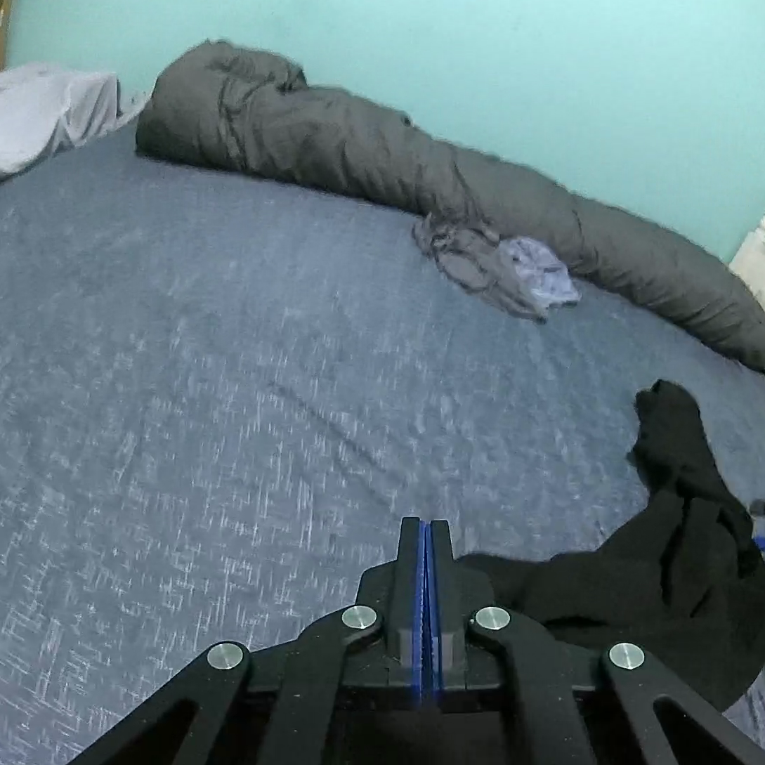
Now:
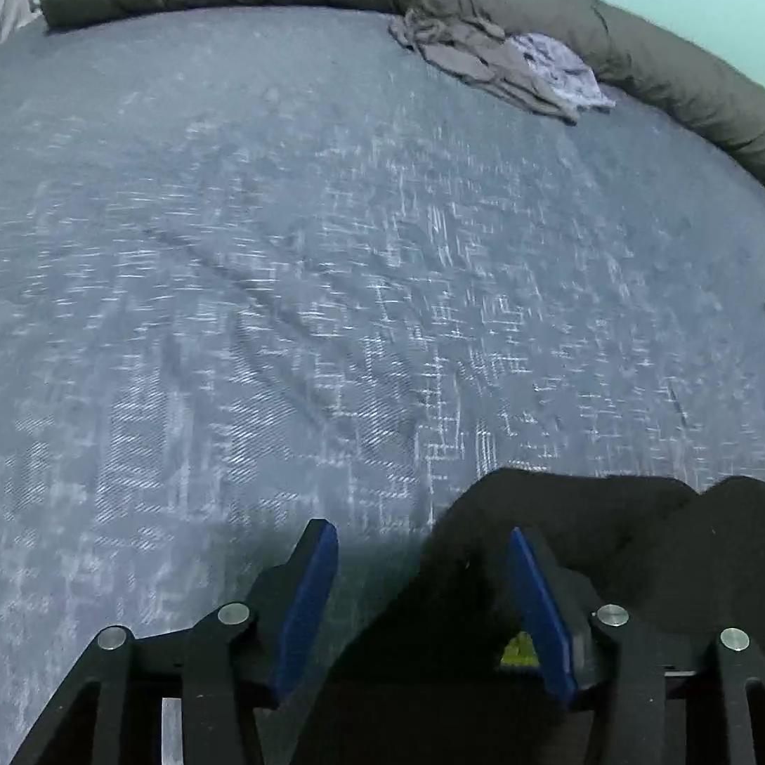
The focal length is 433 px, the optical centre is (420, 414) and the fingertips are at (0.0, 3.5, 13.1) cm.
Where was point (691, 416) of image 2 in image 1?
[607, 529]
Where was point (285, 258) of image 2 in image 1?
[361, 420]
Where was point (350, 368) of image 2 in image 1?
[399, 487]
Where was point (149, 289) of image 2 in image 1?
[281, 423]
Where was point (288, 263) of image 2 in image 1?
[363, 423]
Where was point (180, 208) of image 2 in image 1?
[291, 374]
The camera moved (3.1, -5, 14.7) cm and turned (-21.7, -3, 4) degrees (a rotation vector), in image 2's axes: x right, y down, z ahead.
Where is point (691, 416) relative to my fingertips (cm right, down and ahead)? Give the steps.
In image 1: (607, 529)
Lens distortion: too large to triangulate
Depth by eye ≈ 24.8 cm
Right of the camera ≈ 18.0 cm
Down from the camera ≈ 0.2 cm
From the fingertips = (right, down, depth) - fingertips = (18.0, 0.2, 24.8) - (0.0, 3.5, 13.1) = (18.0, -3.3, 11.7) cm
Between the fingers? no
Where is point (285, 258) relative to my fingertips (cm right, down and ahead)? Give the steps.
In image 1: (361, 420)
Lens distortion: too large to triangulate
Depth by eye ≈ 20.0 cm
Right of the camera ≈ -6.8 cm
Down from the camera ≈ -7.8 cm
From the fingertips = (right, down, depth) - fingertips = (-6.8, -7.8, 20.0) - (0.0, 3.5, 13.1) = (-6.8, -11.3, 6.9) cm
Between the fingers? no
